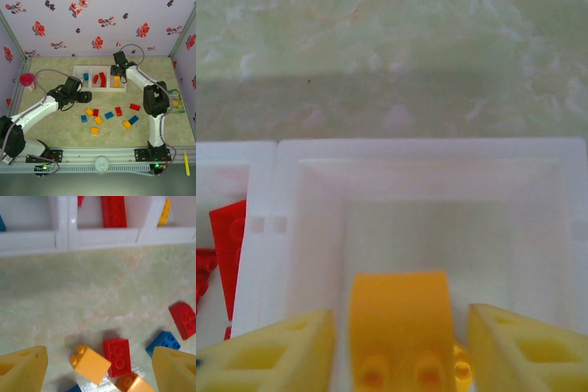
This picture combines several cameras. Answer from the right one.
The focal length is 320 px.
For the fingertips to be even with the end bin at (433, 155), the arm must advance 50 mm.
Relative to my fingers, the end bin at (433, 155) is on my right.
